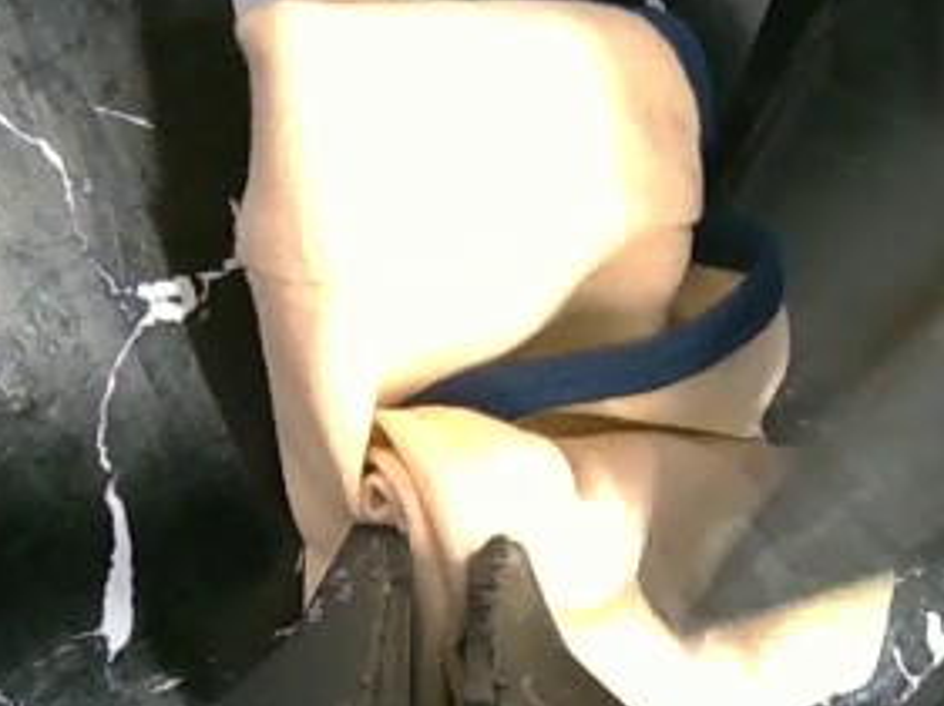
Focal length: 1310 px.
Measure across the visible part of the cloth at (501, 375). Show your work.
Physical size ≈ 5.9 cm
Edges: (284, 457), (747, 283)
Size in pixels = √((747 − 284)² + (457 − 283)²) = 495 px
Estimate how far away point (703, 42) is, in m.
0.18
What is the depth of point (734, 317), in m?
0.16
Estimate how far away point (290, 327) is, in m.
0.13
